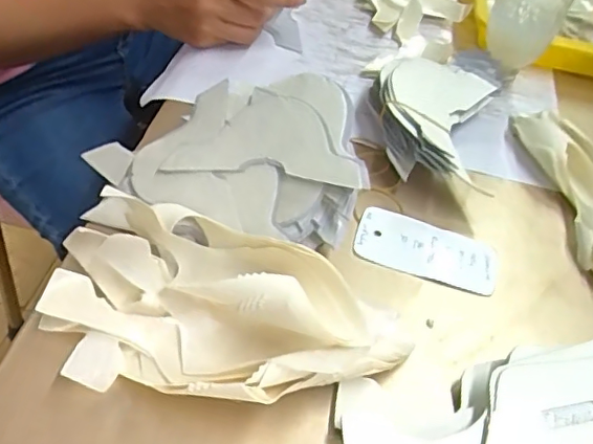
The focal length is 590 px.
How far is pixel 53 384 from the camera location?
13.08 inches

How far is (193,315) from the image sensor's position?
355mm

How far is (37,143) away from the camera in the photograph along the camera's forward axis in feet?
2.241

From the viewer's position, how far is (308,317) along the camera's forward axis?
321 millimetres

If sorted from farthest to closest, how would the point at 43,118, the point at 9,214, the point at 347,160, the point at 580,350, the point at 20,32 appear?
the point at 9,214
the point at 43,118
the point at 20,32
the point at 347,160
the point at 580,350

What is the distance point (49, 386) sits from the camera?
1.088 feet

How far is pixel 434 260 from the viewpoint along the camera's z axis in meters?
0.421

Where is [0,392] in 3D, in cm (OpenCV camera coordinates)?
(-16.4, 9.4, 32.7)

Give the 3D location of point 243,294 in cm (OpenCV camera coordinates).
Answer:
(-3.0, 4.1, 33.1)

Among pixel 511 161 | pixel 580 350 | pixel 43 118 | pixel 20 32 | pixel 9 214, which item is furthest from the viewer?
pixel 9 214

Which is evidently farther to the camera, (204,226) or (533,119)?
(533,119)

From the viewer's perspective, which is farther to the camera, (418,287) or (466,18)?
(466,18)

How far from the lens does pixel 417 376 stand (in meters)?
0.362

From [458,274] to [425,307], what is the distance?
39 mm

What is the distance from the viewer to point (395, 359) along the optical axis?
0.345m

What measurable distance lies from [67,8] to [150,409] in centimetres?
41.0

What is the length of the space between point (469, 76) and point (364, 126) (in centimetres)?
10.0

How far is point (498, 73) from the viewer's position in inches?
20.55

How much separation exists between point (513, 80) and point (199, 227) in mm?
349

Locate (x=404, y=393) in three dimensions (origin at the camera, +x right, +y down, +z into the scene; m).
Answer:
(0.065, 0.102, 0.354)

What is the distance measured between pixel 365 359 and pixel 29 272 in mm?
1002

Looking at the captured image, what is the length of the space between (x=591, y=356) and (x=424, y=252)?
0.125m

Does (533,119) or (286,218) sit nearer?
(286,218)
